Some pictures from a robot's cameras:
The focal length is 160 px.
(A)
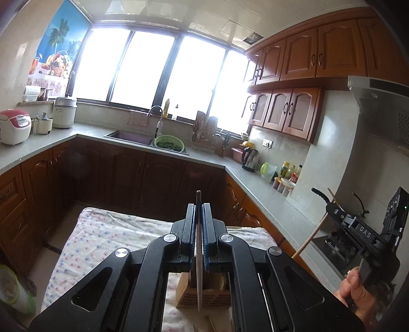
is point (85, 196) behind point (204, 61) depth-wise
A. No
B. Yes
A
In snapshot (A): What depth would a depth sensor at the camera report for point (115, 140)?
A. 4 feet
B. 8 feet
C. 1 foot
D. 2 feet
A
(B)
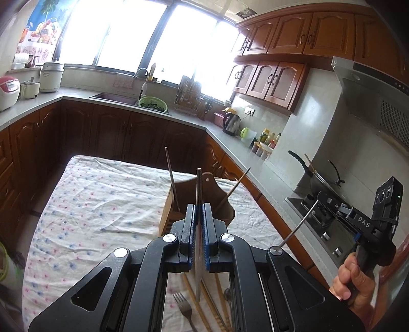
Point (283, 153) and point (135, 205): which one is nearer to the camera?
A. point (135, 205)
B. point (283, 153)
A
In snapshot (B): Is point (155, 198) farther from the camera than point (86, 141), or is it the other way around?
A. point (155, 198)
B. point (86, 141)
B
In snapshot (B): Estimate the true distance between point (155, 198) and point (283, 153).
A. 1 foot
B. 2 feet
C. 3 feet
C
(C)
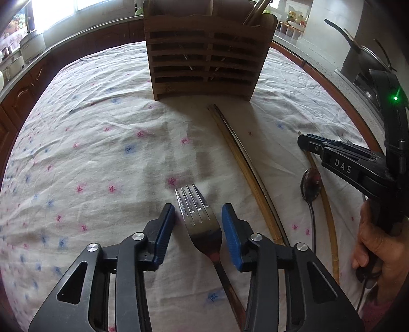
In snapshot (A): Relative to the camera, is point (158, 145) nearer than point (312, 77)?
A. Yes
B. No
B
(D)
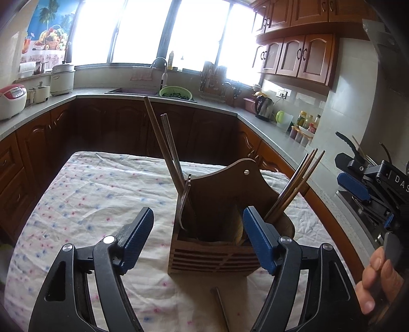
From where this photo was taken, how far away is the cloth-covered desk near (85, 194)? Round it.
1 foot.
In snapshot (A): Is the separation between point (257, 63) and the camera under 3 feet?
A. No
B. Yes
A
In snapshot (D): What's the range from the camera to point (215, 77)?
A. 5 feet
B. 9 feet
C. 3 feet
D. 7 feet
A
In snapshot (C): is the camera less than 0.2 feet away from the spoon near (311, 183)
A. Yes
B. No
B
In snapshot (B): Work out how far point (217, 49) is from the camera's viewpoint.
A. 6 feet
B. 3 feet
A
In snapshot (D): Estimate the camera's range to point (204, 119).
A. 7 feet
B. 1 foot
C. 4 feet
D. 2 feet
C
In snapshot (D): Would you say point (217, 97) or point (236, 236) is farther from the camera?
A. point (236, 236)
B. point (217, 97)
B
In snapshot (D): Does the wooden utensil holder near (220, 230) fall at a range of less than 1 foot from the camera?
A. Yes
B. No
A
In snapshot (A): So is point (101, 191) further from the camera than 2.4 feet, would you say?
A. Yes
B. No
A
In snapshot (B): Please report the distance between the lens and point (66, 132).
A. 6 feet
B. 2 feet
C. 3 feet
C
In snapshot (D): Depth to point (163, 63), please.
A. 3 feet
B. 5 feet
B
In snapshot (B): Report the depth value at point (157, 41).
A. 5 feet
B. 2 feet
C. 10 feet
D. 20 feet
A
